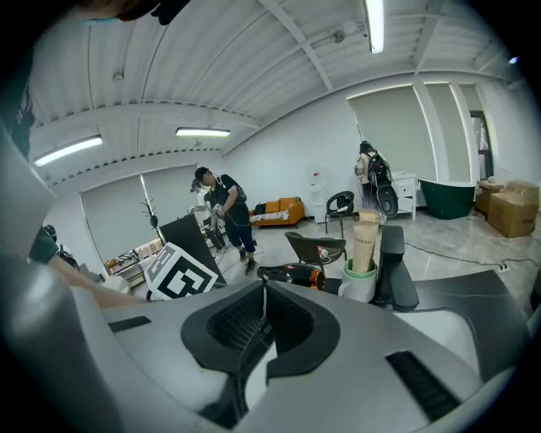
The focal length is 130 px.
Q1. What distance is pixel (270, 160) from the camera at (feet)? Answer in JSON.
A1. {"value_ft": 10.4}

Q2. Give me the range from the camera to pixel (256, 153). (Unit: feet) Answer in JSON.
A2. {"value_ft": 10.8}

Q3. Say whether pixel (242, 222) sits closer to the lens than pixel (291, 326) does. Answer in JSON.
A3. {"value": false}

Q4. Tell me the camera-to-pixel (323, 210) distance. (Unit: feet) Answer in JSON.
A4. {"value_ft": 8.3}

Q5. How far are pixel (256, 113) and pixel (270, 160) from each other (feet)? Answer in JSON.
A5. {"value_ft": 3.9}

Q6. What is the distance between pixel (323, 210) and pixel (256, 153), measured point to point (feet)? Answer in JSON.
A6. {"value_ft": 7.6}

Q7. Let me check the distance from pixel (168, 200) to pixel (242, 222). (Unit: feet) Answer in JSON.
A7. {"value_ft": 8.8}

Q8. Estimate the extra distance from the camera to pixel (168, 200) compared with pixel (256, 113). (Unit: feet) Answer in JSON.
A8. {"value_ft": 1.5}

